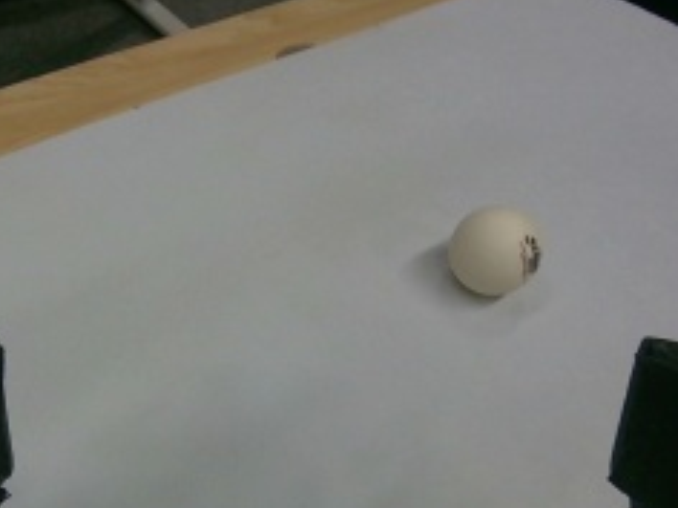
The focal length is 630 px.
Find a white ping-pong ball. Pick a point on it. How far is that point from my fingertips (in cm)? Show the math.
Where the fingertips would meet: at (305, 377), depth ≈ 11.4 cm
White ping-pong ball: at (495, 242), depth ≈ 26.6 cm
Ahead = object depth - fingertip depth = 26.6 - 11.4 = 15.2 cm
Right of the fingertips ≈ 9.4 cm
Down from the fingertips ≈ -4.8 cm
Total distance = √(ahead² + right² + down²) = √(15.2² + 9.4² + (-4.8)²) = 18.5 cm
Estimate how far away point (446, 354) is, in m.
0.27
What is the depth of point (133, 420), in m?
0.24
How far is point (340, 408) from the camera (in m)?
0.25
